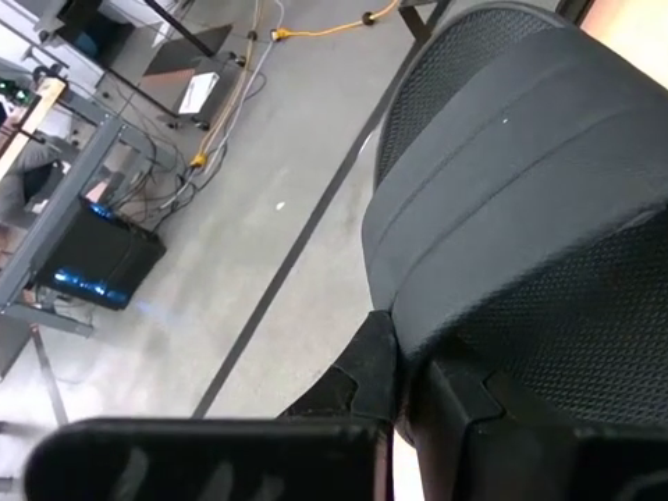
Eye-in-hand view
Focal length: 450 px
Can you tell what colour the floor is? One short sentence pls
The floor is grey.
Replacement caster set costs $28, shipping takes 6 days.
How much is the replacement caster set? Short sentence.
The replacement caster set costs $28.
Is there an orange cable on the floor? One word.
Yes
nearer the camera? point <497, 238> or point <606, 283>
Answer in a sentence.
Point <497, 238> is in front.
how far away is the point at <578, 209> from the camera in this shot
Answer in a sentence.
I'd estimate 73 millimeters.
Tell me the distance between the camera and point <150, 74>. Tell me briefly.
Close to 3999 millimeters.
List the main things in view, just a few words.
Black mesh chair, cables, computer tower, grey desk frame, concrete floor
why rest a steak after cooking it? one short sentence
Resting lets the juices redistribute so less runs out when you cut it.
